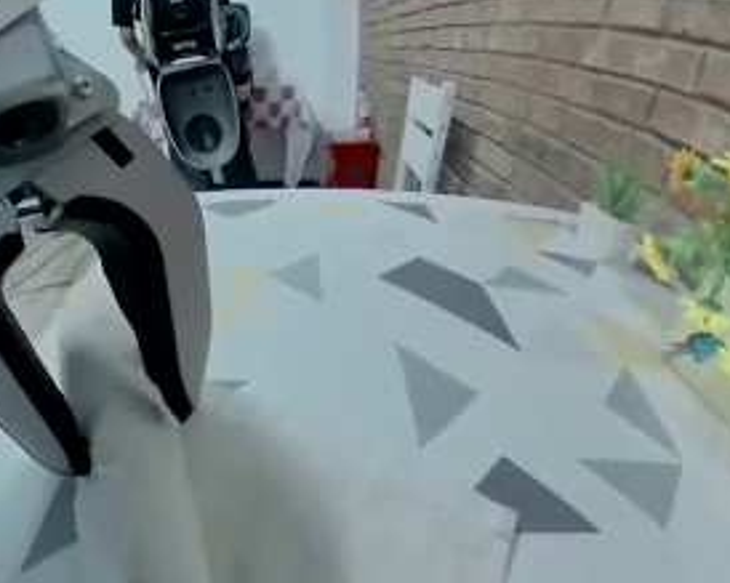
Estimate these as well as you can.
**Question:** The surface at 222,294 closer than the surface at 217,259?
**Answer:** Yep

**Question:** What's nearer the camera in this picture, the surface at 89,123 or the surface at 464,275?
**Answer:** The surface at 89,123

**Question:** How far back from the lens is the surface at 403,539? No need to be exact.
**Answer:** Approximately 15 cm

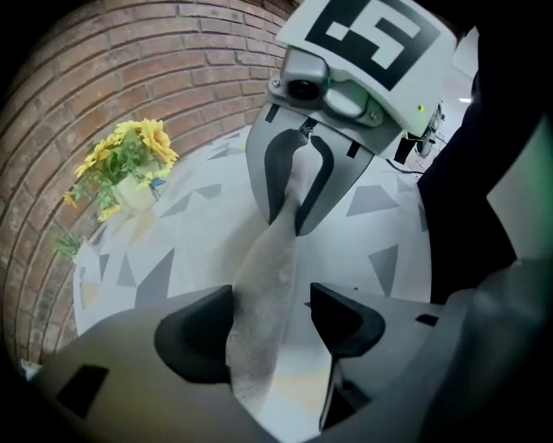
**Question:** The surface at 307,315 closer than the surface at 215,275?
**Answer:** Yep

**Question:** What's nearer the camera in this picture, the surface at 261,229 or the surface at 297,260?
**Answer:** The surface at 297,260

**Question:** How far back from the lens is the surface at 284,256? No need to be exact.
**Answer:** Approximately 11 cm

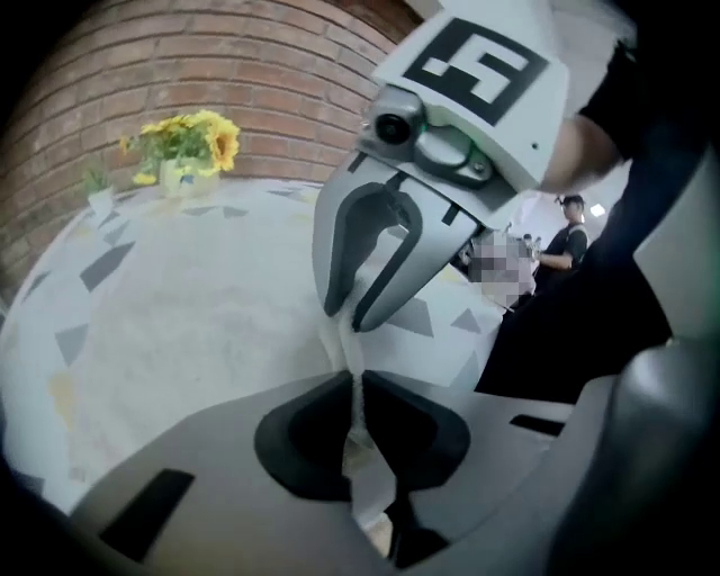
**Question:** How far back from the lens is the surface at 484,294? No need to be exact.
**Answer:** Approximately 31 cm

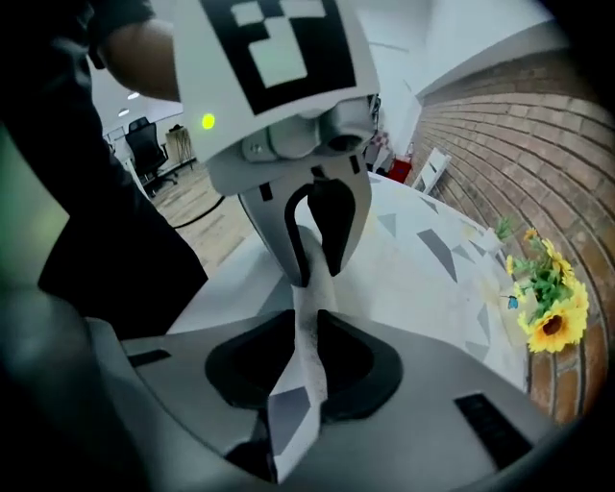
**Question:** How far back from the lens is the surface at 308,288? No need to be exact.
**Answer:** Approximately 13 cm

